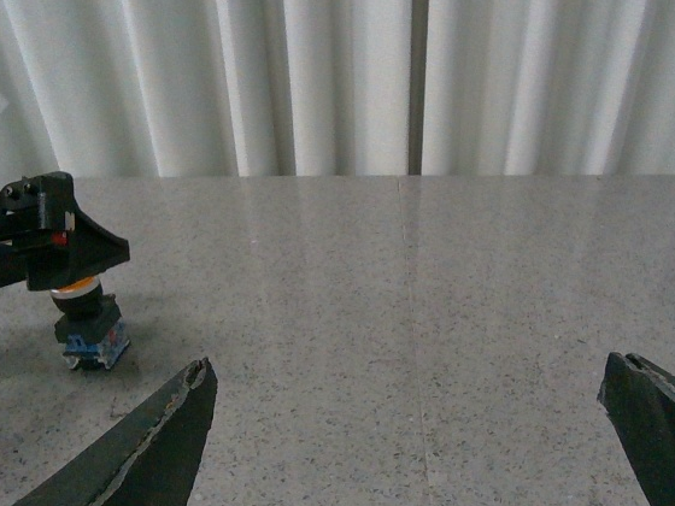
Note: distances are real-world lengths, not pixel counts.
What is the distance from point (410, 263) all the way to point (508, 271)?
0.297ft

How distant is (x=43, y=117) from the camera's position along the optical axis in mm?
656

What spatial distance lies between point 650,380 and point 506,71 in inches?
24.06

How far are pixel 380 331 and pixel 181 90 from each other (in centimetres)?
46.5

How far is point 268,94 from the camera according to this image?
663 mm

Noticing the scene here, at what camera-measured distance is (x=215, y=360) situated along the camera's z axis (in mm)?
344

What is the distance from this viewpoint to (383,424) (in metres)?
0.289

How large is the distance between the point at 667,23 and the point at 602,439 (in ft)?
1.848

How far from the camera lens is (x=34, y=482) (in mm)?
264

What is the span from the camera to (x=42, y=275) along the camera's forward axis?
28.5cm

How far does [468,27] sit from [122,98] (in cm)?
47.0

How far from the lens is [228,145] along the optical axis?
710mm

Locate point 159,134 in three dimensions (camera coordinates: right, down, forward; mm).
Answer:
(-240, -161, 661)

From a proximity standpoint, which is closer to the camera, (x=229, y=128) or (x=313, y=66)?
(x=313, y=66)

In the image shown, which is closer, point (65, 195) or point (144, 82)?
point (65, 195)

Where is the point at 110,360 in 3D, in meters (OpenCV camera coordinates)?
(-0.157, 0.075, 0.336)

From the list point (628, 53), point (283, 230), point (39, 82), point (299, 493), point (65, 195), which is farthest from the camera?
point (39, 82)

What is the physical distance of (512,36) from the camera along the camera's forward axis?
592mm

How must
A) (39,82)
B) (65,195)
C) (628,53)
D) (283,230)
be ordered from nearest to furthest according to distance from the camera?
(65,195) → (283,230) → (628,53) → (39,82)

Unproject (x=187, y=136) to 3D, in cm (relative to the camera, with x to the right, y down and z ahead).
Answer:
(-20.9, -16.2, 68.1)

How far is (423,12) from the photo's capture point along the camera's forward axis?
1.953 ft

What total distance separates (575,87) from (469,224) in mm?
274

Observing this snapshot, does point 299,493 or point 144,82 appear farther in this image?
point 144,82
